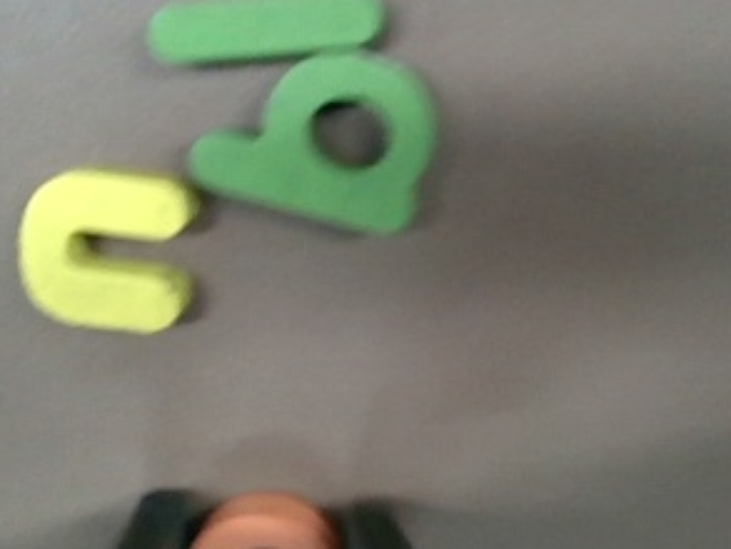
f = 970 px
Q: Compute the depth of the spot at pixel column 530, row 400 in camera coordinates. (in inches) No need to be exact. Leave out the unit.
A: 6
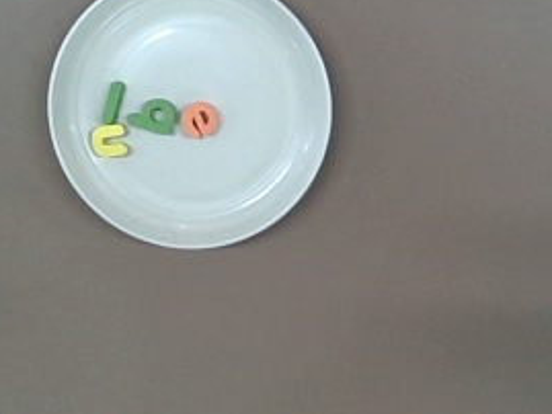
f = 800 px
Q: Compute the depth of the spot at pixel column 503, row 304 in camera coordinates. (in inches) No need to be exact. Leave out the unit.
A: 24
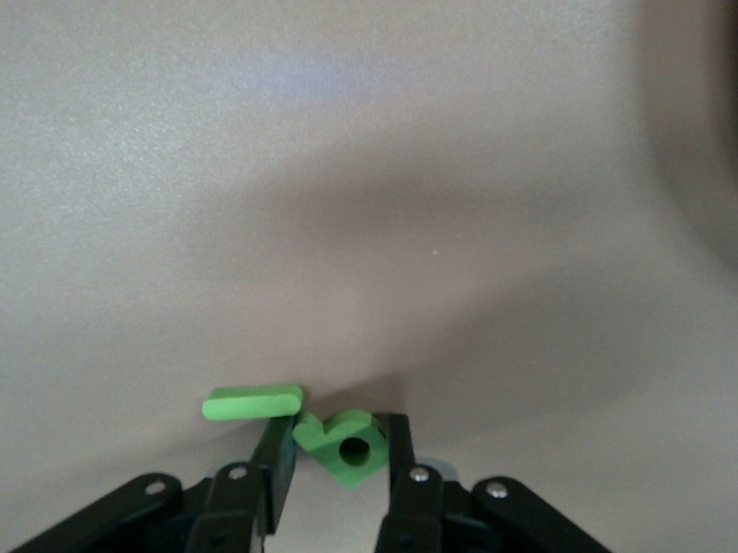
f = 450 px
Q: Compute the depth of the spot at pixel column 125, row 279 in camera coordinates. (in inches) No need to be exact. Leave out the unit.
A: 6
